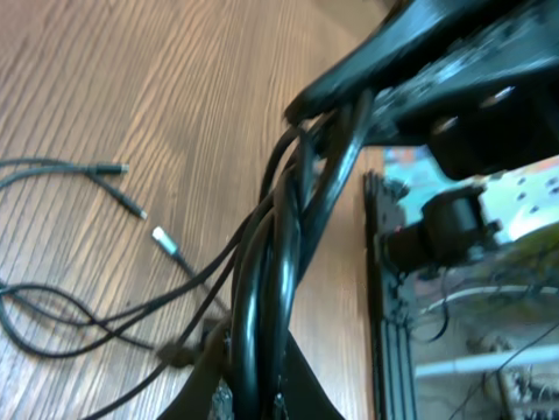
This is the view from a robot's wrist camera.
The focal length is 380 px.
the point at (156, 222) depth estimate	14.6 inches
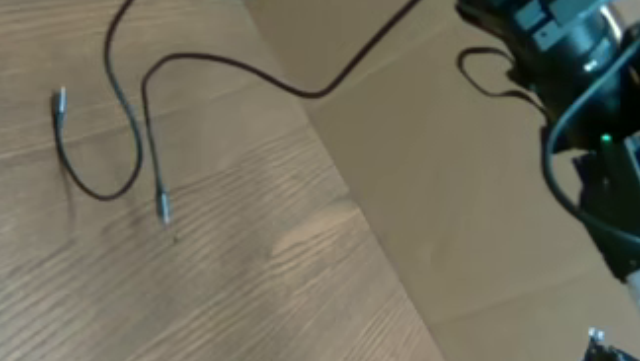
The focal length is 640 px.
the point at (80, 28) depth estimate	27.2 inches
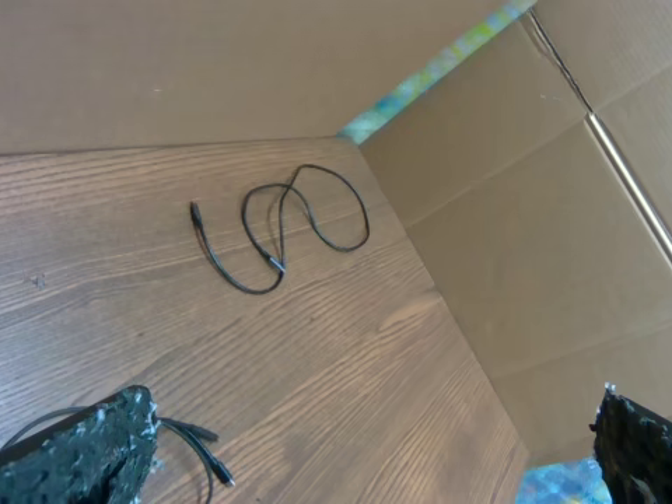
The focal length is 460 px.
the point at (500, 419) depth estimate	36.7 inches
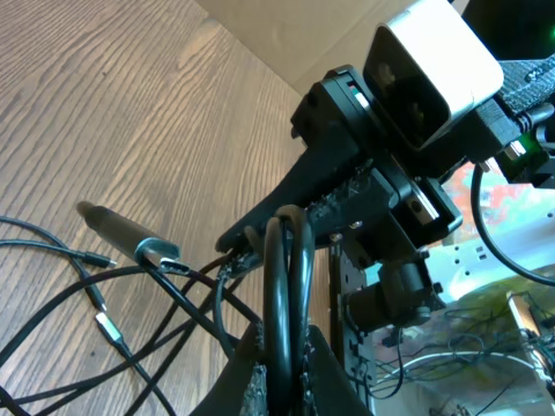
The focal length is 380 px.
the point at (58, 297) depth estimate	13.1 inches
